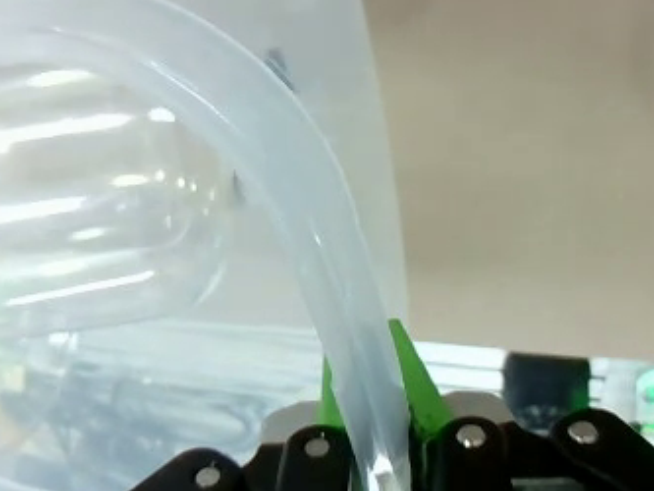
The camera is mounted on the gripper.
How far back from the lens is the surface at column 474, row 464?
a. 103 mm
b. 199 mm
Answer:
a
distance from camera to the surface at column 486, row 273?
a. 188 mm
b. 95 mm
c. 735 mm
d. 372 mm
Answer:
d
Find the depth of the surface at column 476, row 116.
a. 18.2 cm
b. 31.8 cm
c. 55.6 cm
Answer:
b
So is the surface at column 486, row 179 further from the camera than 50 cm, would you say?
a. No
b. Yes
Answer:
a
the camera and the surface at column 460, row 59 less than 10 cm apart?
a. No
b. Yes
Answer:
a
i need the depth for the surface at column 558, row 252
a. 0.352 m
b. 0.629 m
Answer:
a
